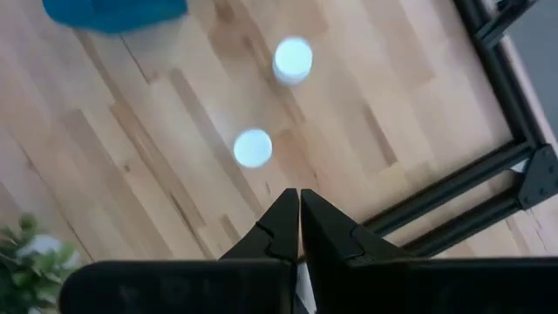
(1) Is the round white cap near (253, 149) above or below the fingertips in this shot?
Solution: above
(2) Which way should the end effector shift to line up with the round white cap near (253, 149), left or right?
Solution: left
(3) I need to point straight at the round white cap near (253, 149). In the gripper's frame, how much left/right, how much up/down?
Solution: left by 33 millimeters, down by 36 millimeters
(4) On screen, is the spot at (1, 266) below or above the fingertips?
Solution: below
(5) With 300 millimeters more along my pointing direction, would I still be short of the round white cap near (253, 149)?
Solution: no
